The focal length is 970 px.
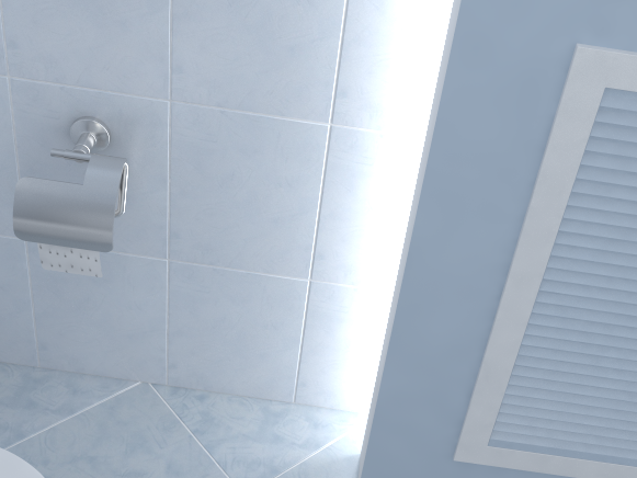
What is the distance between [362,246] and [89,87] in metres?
0.52

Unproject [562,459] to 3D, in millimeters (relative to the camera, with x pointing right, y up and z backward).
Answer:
(417, -376, -1656)

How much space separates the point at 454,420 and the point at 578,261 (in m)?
0.39

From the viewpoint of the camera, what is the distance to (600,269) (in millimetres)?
1388

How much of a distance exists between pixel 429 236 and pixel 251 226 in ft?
1.29

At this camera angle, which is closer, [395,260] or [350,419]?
[395,260]

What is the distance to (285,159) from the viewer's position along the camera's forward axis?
157 cm

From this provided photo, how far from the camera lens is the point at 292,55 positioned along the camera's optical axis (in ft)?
4.76

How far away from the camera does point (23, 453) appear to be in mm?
1804

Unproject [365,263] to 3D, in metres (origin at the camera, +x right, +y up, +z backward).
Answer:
(0.08, -0.04, -1.70)

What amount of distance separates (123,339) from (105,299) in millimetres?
103

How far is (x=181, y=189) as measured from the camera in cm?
163

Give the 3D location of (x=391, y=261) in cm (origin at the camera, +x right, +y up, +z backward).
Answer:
(13, -4, -169)

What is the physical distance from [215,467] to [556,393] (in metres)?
0.65

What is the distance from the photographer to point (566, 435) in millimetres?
1624

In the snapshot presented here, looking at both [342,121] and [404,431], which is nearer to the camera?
[342,121]

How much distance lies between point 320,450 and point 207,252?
454 mm

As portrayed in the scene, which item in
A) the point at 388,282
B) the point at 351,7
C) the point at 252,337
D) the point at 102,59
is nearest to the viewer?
the point at 351,7

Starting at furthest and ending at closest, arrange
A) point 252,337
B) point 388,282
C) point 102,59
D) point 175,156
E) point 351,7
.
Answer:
point 252,337 → point 388,282 → point 175,156 → point 102,59 → point 351,7

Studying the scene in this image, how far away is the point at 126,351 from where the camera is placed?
6.24ft

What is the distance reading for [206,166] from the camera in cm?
160

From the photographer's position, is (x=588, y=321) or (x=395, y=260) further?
(x=395, y=260)

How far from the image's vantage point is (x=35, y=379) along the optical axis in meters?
1.93
